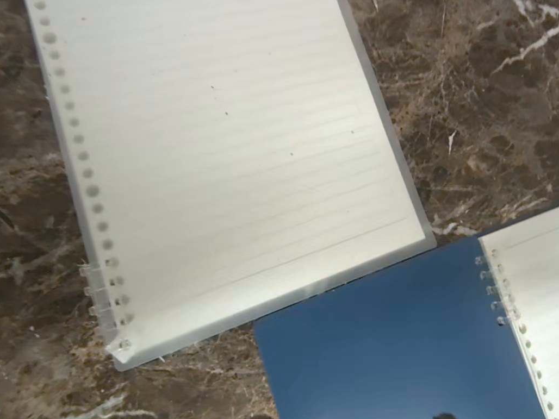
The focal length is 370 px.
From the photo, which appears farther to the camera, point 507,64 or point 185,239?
point 507,64

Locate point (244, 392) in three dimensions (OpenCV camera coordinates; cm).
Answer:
(-1.8, 9.3, 20.1)

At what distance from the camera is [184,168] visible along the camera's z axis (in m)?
0.223

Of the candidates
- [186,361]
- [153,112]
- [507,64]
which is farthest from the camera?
[507,64]

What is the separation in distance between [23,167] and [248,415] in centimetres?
17.1

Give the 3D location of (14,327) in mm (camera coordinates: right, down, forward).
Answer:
(-126, 55, 206)

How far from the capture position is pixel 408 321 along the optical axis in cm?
21.1

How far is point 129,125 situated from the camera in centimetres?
22.6

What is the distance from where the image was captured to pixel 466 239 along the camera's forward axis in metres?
0.223

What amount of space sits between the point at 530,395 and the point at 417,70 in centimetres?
21.9

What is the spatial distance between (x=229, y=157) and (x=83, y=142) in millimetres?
74

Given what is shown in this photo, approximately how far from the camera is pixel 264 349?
0.206m

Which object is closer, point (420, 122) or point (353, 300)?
point (353, 300)

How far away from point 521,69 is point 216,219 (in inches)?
9.78

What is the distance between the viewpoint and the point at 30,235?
0.711 ft

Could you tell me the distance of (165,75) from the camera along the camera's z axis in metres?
0.235

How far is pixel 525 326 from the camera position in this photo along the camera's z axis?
0.213 meters
